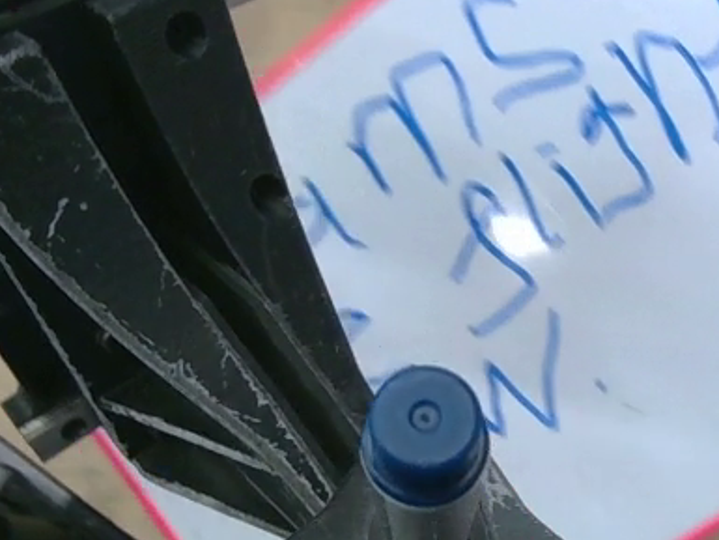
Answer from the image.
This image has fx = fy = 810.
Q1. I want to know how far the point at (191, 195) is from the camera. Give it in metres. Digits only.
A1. 0.148

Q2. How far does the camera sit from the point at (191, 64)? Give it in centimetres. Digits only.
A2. 14.5

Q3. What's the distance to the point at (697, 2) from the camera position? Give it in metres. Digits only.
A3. 0.346

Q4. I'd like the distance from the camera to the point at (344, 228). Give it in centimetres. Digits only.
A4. 38.7

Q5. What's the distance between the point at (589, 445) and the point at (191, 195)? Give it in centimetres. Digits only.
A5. 27.5

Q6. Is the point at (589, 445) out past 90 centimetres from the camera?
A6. no

